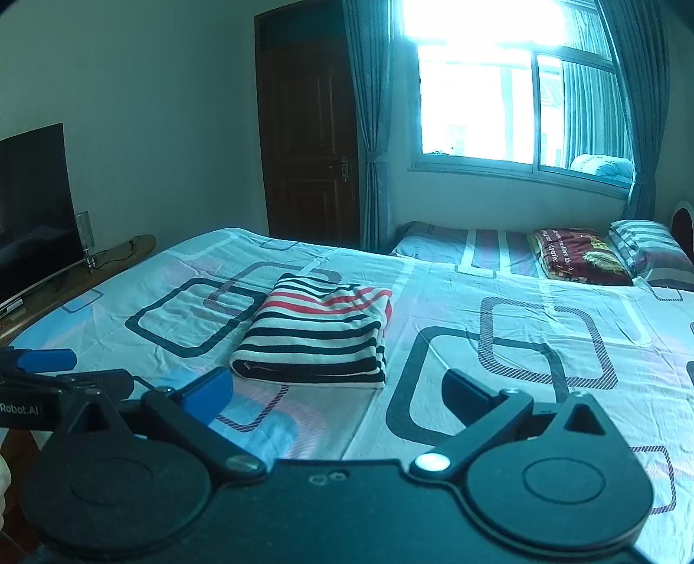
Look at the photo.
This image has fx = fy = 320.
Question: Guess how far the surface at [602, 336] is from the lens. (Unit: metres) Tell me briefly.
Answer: Roughly 0.47 meters.

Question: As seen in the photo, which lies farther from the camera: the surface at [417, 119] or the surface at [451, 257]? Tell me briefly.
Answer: The surface at [417, 119].

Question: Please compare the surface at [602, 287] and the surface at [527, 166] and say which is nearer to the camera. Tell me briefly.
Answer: That would be the surface at [602, 287].

